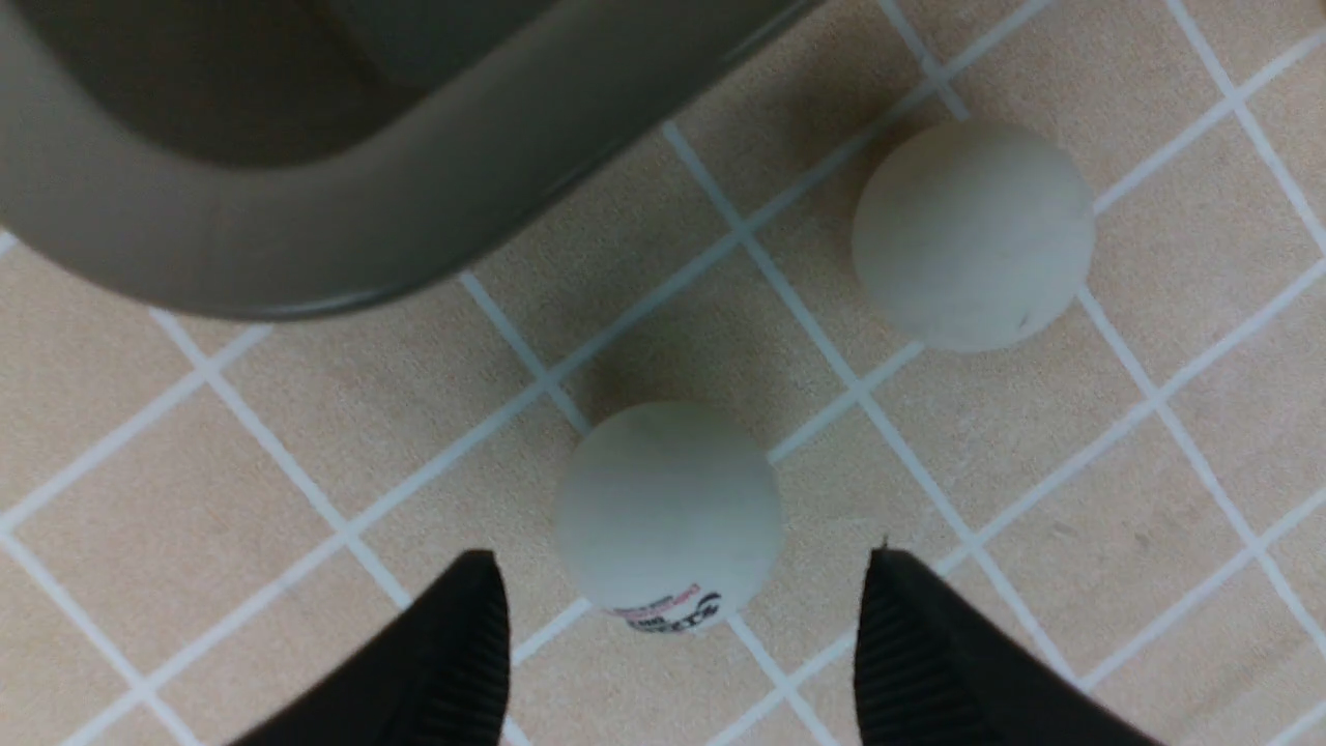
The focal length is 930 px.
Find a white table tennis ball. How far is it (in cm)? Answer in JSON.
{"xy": [974, 231], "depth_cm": 14.7}
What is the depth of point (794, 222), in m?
0.18
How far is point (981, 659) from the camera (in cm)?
8.8
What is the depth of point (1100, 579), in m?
0.19
